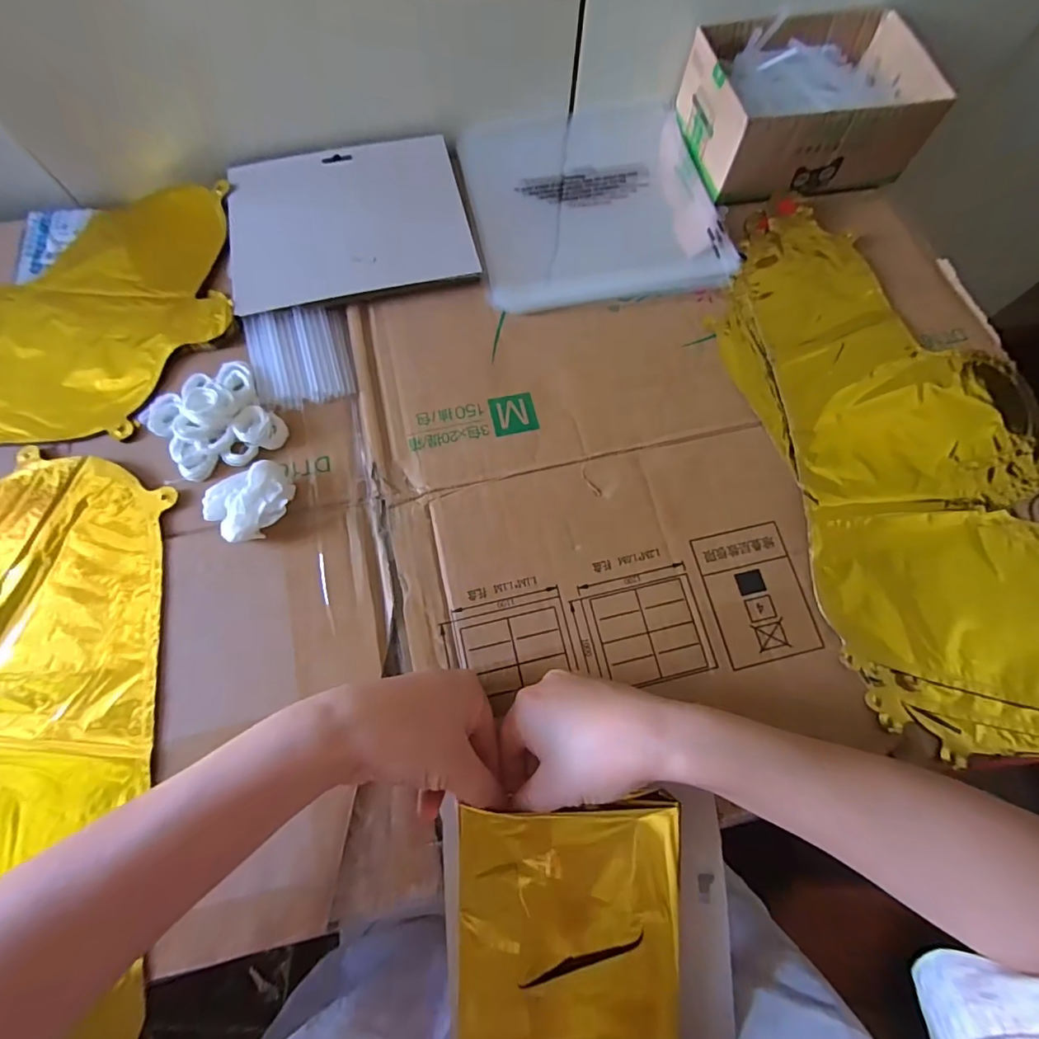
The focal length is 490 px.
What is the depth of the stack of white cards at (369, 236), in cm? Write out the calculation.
Edges: (229, 244), (464, 204)
Real size ≈ 20.0 cm
Size in the image = √((464 − 229)² + (244 − 204)²) = 238 px
Distance from the camera = focal length × real size / size in the image = 490 × 20.0 / 238 = 41.2 cm
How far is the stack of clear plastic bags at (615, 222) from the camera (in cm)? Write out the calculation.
Edges: (475, 227), (709, 197)
Real size ≈ 21.4 cm
Size in the image = √((709 − 475)² + (227 − 197)²) = 236 px
Distance from the camera = focal length × real size / size in the image = 490 × 21.4 / 236 = 44.4 cm
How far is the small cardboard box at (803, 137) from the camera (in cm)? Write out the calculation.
Edges: (676, 118), (951, 88)
Real size ≈ 25.0 cm
Size in the image = √((951 − 676)² + (118 − 88)²) = 277 px
Distance from the camera = focal length × real size / size in the image = 490 × 25.0 / 277 = 44.2 cm
